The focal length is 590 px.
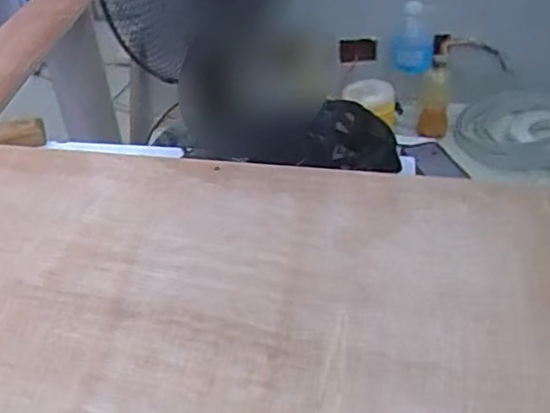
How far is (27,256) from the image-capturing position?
62.0 cm

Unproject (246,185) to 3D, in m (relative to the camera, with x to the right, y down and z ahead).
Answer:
(-0.032, -0.023, 0.669)

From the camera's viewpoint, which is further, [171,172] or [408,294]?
[171,172]

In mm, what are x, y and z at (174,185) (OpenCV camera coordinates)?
(-116, -25, 682)

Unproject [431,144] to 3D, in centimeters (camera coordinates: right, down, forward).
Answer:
(29.9, -11.8, 113.3)

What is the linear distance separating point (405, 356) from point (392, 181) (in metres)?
0.21

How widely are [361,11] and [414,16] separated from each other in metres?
0.18

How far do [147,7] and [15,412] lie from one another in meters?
0.68

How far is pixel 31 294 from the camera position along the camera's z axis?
577 mm

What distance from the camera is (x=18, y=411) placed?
48.8cm

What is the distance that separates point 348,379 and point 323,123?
376 mm

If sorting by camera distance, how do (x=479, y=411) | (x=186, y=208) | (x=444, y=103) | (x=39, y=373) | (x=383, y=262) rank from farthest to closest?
(x=444, y=103) > (x=186, y=208) > (x=383, y=262) > (x=39, y=373) > (x=479, y=411)

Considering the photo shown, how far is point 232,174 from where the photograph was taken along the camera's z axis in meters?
0.69

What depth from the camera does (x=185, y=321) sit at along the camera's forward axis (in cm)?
54.0

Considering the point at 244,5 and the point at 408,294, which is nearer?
the point at 408,294

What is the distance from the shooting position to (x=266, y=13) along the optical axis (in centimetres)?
122.7

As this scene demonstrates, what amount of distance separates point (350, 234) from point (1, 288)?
13.90 inches

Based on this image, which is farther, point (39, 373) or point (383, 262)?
point (383, 262)

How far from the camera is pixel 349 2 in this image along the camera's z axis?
47.86 inches

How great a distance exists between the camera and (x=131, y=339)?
0.53m

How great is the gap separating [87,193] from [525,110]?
2.856 feet

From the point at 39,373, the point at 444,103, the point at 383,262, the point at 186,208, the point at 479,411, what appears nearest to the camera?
the point at 479,411

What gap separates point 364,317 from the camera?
524 millimetres
